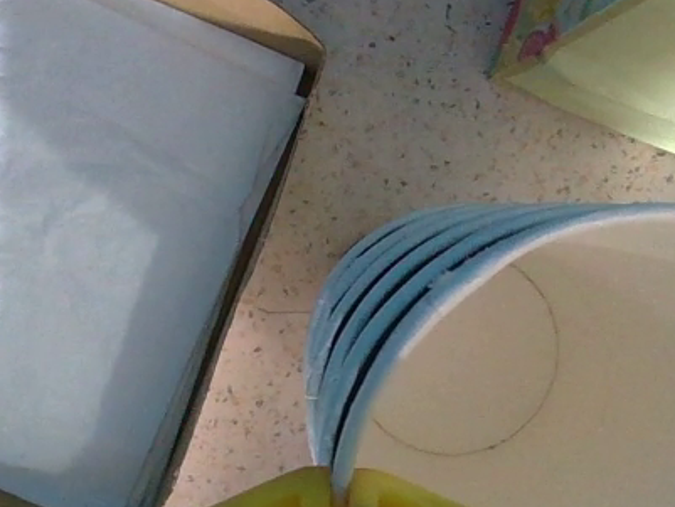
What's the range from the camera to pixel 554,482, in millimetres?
approx. 165 millimetres

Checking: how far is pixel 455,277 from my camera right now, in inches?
approx. 3.3 inches

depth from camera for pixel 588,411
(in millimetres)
approx. 166 millimetres

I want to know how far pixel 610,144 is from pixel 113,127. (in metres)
approx. 0.208 metres

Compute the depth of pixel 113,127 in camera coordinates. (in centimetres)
approx. 25.6 centimetres

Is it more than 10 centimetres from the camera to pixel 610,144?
yep

